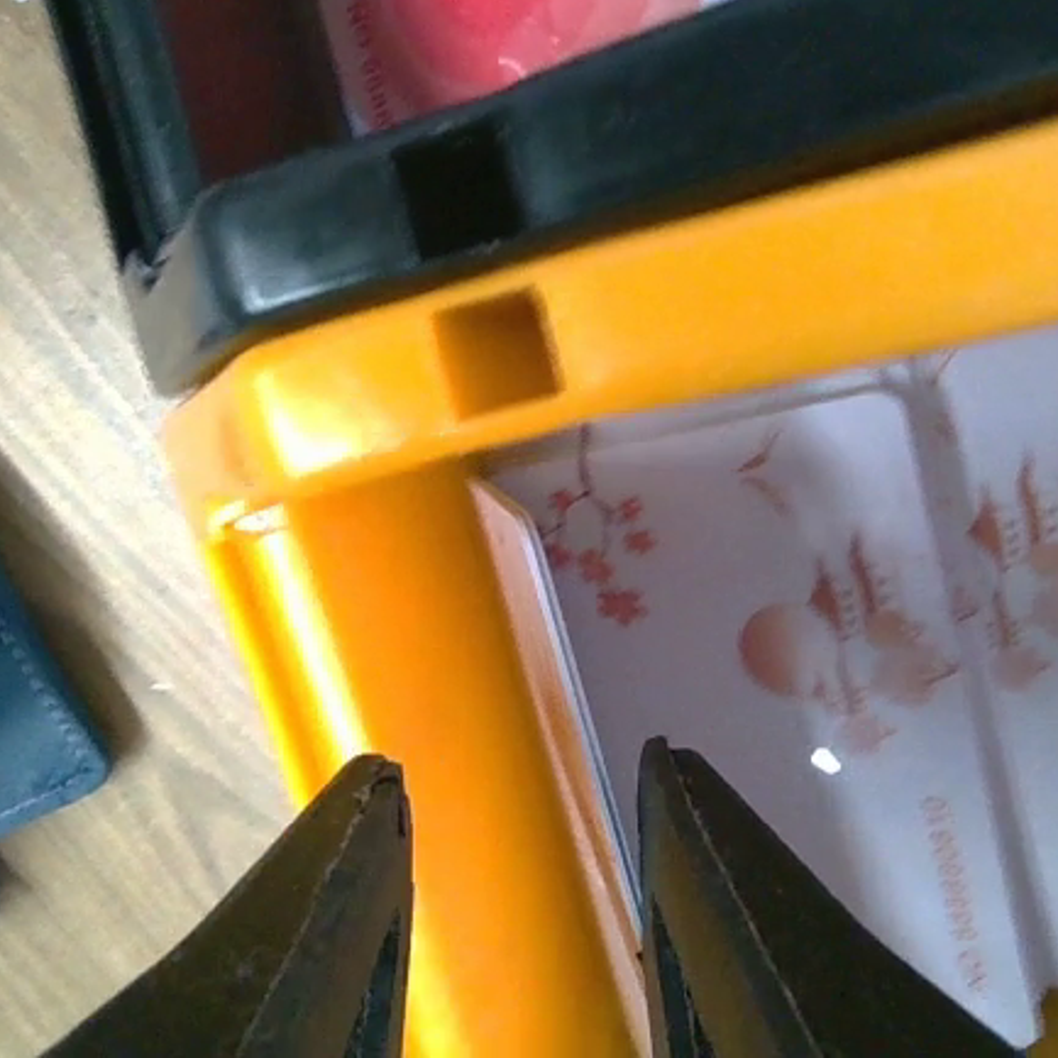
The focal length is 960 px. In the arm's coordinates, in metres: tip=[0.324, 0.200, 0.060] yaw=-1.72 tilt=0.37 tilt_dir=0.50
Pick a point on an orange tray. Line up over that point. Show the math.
Orange tray: at (834, 226)
Where the gripper would land: (573, 704)
Error right in the image ≈ 0.025 m
Error up in the image ≈ 0.052 m
Image right, in the arm's axes = (cos(yaw), sin(yaw)) = (cos(-1.72), sin(-1.72)) = (-0.149, -0.989)
Image up, in the arm's axes = (-sin(yaw), cos(yaw)) = (0.989, -0.149)
Move = error right * image right + error up * image up = 0.025 * (-0.149, -0.989) + 0.052 * (0.989, -0.149) = (0.048, -0.032) m
Goal = tip + move = (0.324, 0.200) + (0.048, -0.032) = (0.372, 0.168) m
Length of the move = sqrt(0.048^2 + (-0.032)^2) = 0.058 m
Lined up to begin with (within 0.02 m)? 0.058 >= 0.02, so no
